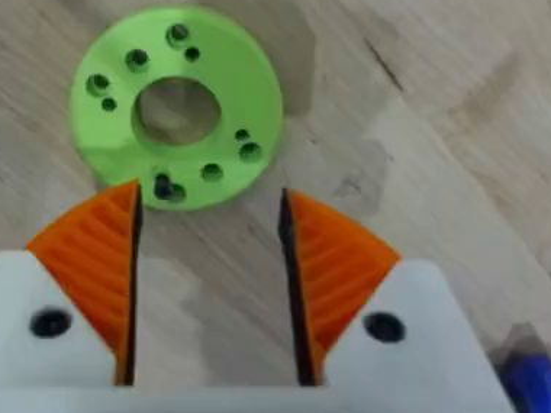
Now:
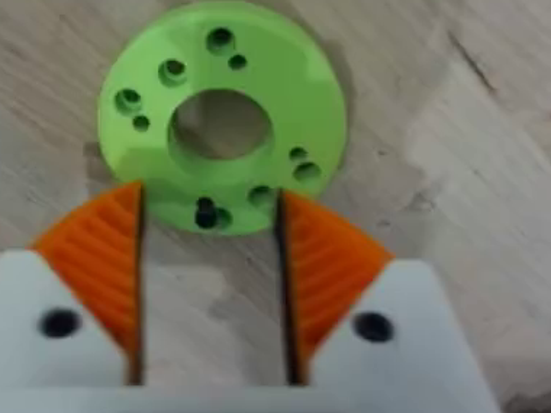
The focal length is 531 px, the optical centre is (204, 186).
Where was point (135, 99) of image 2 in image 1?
[104, 84]
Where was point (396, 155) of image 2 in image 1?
[326, 143]
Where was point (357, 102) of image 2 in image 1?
[292, 95]
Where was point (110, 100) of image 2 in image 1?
[83, 84]
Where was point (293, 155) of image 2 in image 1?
[238, 136]
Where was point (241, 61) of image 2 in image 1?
[195, 53]
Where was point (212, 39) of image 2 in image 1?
[171, 35]
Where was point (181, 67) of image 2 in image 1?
[145, 56]
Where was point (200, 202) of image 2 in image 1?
[158, 178]
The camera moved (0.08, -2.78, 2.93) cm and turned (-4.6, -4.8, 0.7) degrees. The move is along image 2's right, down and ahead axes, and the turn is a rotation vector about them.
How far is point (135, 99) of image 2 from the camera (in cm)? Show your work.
Match in image 1: (104, 84)
Lens distortion: small
Corrected for the turn = (104, 84) rotated by (4.6, 4.8, -0.7) degrees = (147, 42)
Shift in y = 42 - 99 = -57 px
Pixels from centre = 42 - 186 = -144 px
Depth = (focal length * move down - pixels from centre * move ahead) / shift = (531 * (-2.78) - (-144) * 2.93) / (-57) = (-1476.18 - (-421.92)) / (-57) = -1054.26 / (-57) = 18.5 cm
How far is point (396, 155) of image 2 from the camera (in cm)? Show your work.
Match in image 1: (326, 143)
Lens distortion: small
Corrected for the turn = (326, 143) rotated by (4.6, 4.8, -0.7) degrees = (375, 96)
Shift in y = 96 - 155 = -59 px
Pixels from centre = 96 - 186 = -90 px
Depth = (focal length * move down - pixels from centre * move ahead) / shift = (531 * (-2.78) - (-90) * 2.93) / (-59) = (-1476.18 - (-263.7)) / (-59) = -1212.48 / (-59) = 20.6 cm
